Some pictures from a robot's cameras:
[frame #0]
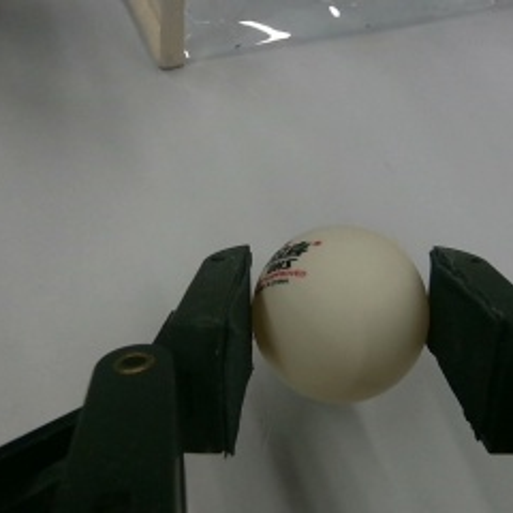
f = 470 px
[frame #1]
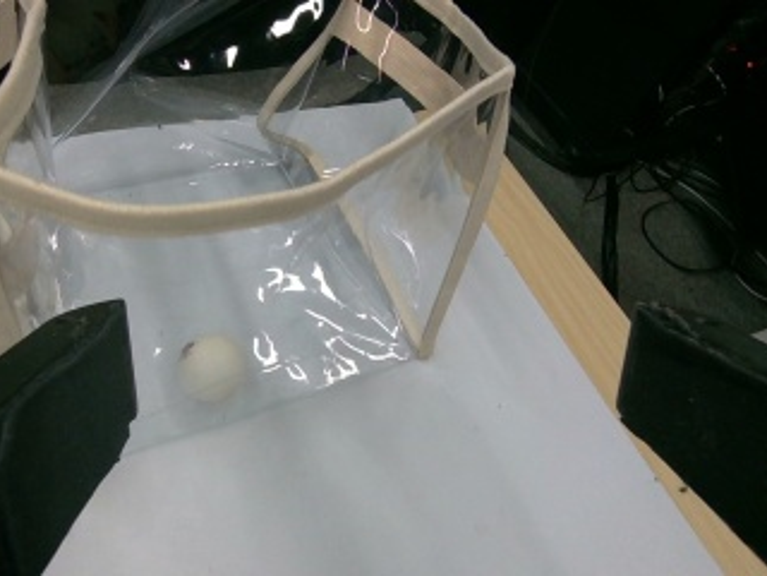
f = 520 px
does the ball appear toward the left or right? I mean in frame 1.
left
